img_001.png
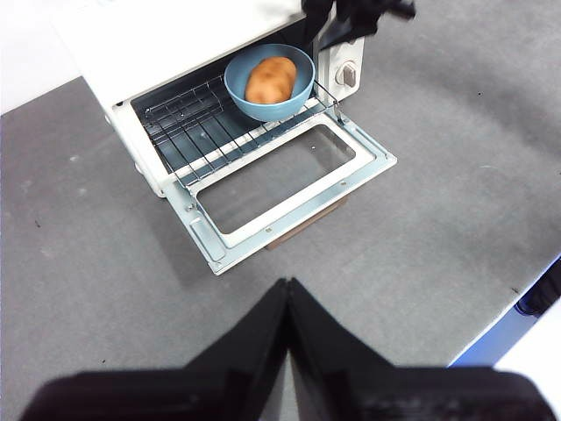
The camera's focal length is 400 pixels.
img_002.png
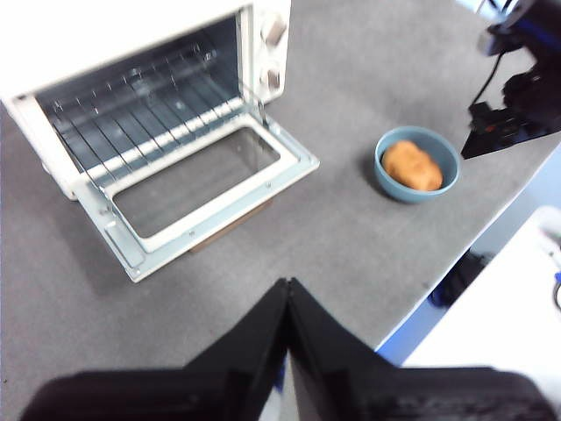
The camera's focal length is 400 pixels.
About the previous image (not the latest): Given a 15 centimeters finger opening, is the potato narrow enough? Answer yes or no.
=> Yes.
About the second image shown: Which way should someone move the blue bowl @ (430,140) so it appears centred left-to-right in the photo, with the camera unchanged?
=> left
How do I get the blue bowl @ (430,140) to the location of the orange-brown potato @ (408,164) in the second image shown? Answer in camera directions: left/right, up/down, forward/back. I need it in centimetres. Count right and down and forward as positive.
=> -4.4, 4.0, -3.8
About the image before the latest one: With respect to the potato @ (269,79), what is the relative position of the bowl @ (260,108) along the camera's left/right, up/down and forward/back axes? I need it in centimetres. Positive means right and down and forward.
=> -1.1, 4.1, -1.1
